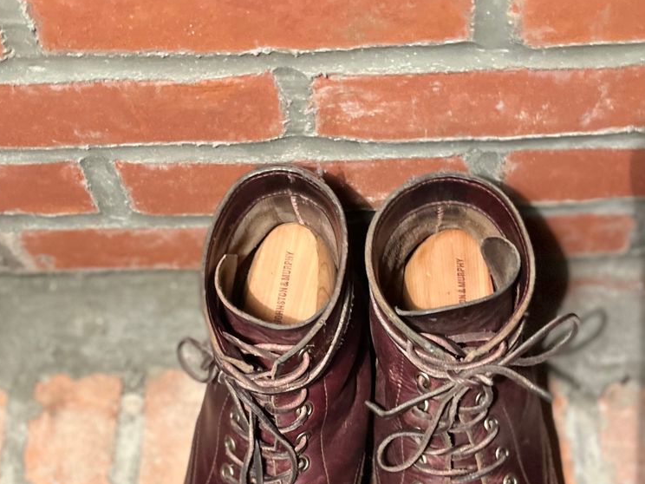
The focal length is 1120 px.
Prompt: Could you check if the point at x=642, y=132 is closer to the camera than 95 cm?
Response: Yep.

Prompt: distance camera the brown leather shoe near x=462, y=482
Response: ~56.9 cm.

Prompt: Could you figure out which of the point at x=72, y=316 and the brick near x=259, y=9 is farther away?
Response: The point at x=72, y=316.

